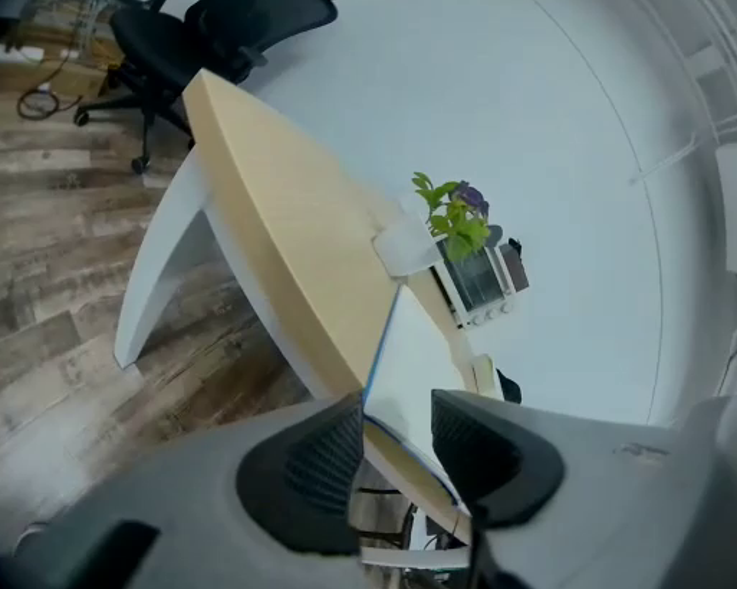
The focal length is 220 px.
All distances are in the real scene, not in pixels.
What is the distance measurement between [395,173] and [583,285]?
3.856 ft

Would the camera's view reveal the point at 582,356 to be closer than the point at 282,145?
No

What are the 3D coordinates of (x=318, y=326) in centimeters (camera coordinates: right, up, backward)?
(-2.7, -1.7, -11.5)

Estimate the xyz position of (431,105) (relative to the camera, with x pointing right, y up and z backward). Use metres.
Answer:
(0.278, 0.893, -0.793)

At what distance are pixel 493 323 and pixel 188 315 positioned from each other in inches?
54.71

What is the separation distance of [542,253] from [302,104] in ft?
4.899

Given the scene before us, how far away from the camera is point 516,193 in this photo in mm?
827

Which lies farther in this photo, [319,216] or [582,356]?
[582,356]

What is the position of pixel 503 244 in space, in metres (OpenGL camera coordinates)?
(0.600, 0.222, -0.845)

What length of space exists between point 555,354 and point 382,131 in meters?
1.577

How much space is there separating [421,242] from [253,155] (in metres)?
0.178

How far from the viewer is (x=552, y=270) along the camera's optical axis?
0.889 meters

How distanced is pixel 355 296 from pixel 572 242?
49.43 inches

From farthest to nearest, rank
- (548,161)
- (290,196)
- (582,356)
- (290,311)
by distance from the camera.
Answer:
1. (582,356)
2. (548,161)
3. (290,196)
4. (290,311)

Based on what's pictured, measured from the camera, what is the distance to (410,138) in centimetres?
87.4

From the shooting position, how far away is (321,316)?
0.377 feet

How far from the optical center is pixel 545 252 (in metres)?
0.873

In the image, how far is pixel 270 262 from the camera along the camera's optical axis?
11.2 cm

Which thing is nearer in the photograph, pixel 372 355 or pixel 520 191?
pixel 372 355

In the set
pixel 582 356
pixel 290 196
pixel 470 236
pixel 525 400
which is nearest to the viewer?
pixel 290 196

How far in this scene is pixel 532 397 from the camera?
45.03 inches

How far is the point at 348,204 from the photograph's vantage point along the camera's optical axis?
0.249 meters

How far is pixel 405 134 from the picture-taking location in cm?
87.2
